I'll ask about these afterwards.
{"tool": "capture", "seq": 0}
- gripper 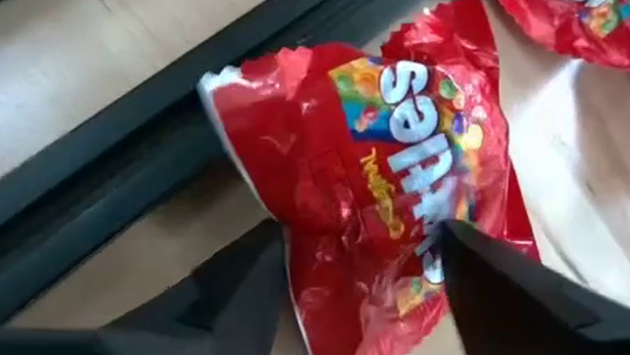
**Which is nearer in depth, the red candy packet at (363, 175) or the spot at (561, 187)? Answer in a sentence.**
It's the red candy packet at (363, 175).

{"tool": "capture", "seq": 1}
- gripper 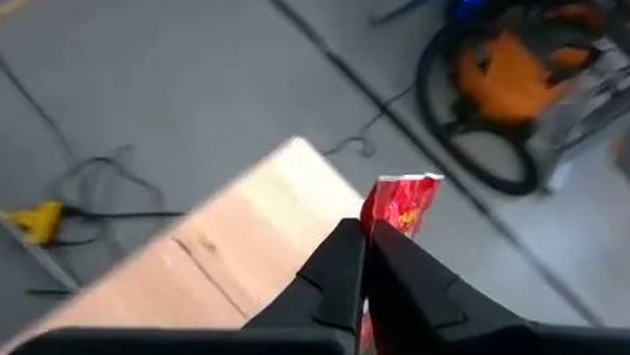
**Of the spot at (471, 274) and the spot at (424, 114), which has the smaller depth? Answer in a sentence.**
The spot at (471, 274) is closer.

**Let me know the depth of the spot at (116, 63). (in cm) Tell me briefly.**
Around 142.3 centimeters.

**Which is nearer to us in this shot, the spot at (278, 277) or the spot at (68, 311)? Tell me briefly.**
Closer: the spot at (68, 311)

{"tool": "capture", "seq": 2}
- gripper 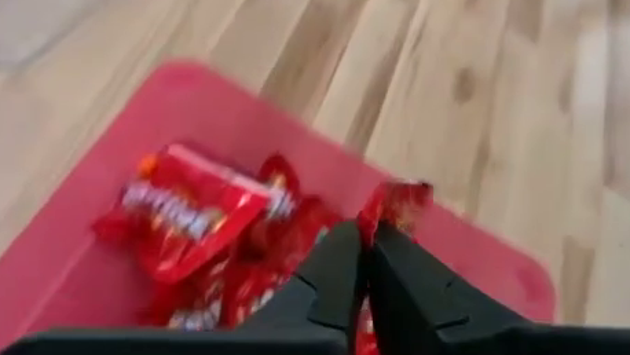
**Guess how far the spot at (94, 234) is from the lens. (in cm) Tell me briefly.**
Depth: 24.4 centimeters.

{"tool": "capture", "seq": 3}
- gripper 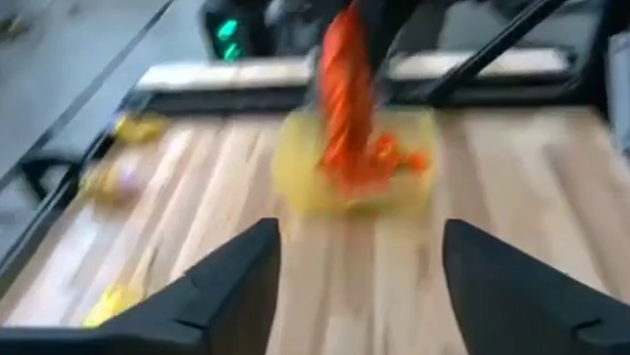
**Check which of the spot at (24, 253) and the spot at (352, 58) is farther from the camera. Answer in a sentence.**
That would be the spot at (24, 253).

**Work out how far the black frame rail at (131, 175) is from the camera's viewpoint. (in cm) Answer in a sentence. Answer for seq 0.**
It's about 8.6 centimeters away.

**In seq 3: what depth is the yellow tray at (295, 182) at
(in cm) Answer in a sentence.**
That's 51.8 centimeters.

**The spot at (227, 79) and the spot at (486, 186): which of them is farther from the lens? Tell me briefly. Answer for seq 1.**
The spot at (486, 186), I'd say.

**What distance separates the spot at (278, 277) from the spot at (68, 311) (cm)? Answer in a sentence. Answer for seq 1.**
I get 14.4 centimeters.

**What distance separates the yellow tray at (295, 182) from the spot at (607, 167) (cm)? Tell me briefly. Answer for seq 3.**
approx 39.2 centimeters

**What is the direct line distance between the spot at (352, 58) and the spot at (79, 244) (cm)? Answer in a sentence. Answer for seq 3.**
It's about 48.6 centimeters.

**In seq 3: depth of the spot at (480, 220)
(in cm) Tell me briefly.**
Approximately 50.5 centimeters.

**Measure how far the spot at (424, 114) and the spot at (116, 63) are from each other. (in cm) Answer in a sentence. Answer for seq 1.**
It comes to 126.8 centimeters.

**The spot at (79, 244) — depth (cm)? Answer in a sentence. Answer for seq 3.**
Its depth is about 55.1 centimeters.

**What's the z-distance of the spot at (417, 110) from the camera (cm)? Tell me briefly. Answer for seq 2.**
Roughly 35.9 centimeters from the viewpoint.

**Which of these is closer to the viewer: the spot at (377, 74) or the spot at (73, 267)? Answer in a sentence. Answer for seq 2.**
The spot at (73, 267) is closest.

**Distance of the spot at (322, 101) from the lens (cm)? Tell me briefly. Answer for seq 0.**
Depth: 8.4 centimeters.

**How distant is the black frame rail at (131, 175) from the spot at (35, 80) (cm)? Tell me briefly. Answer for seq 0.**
Around 2.8 centimeters, point to point.

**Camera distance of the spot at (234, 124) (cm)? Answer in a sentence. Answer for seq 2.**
The camera is 26.3 centimeters from the spot at (234, 124).

